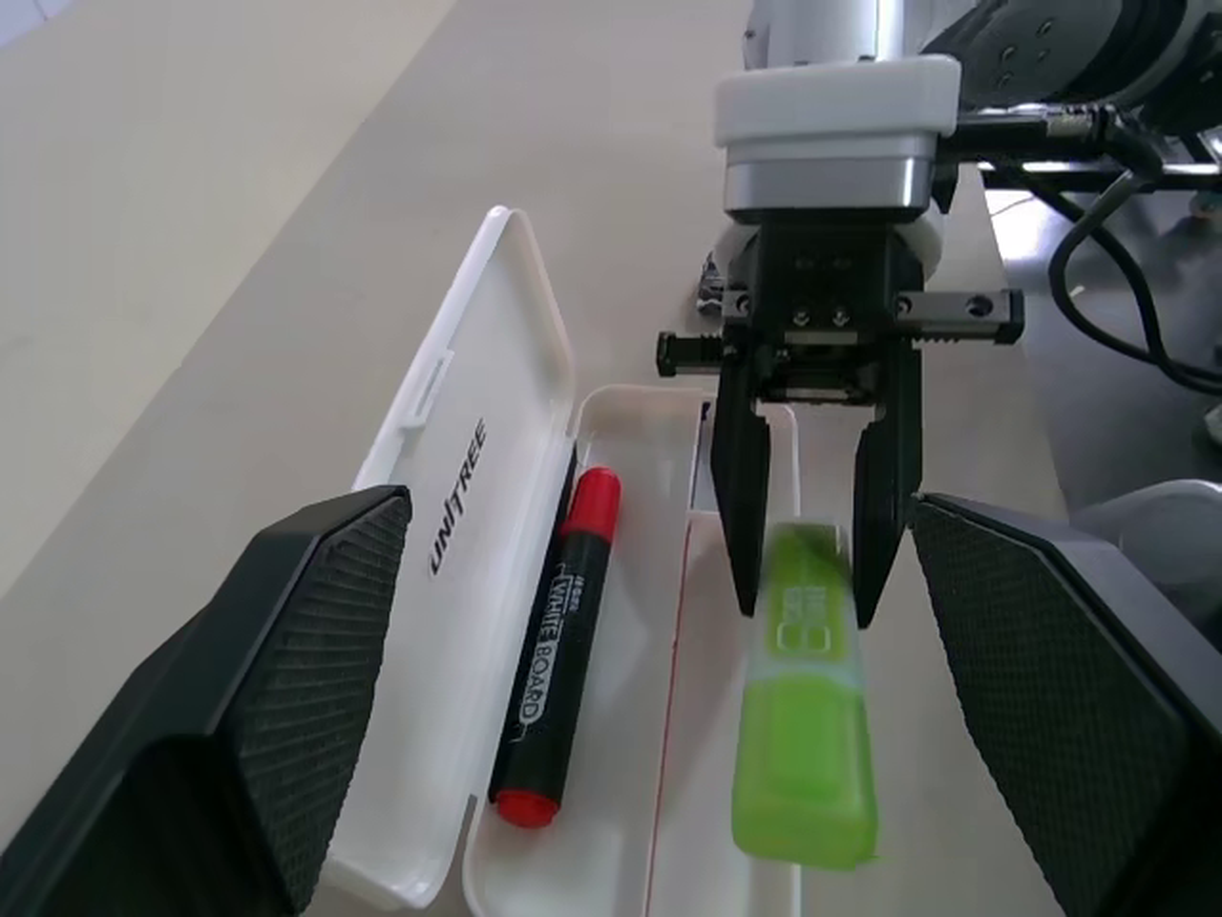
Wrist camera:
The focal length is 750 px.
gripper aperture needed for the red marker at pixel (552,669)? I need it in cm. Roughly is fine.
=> 2 centimeters
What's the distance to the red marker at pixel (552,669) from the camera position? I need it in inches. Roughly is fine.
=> 8 inches
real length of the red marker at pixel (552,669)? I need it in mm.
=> 108 millimeters
